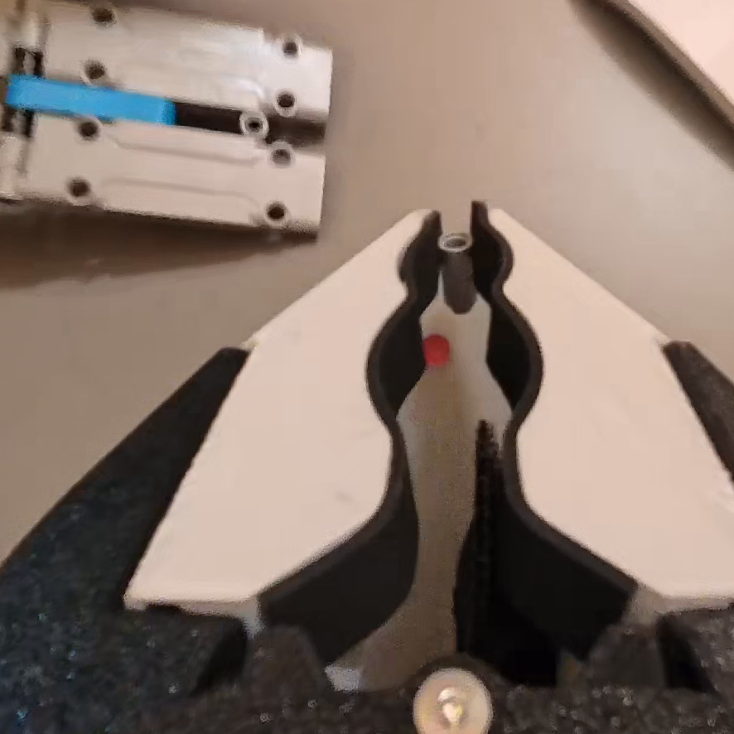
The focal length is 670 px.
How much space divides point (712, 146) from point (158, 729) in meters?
0.186

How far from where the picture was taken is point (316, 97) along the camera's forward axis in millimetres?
185

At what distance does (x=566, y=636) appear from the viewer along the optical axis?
7.5cm

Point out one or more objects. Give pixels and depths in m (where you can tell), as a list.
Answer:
- red stud (435,348)
- small grey pin (456,263): 0.138 m

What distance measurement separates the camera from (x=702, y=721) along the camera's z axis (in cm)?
5.1

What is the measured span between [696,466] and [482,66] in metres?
0.154

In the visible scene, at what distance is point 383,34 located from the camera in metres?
0.196

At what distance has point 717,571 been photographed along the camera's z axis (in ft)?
0.210

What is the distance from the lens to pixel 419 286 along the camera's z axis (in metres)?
0.124

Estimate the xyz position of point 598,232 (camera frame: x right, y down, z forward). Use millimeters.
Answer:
(66, -39, 176)

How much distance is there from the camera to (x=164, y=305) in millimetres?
197

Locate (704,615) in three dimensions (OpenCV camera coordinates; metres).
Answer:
(0.032, 0.023, 0.062)

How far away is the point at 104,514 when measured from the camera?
79 mm
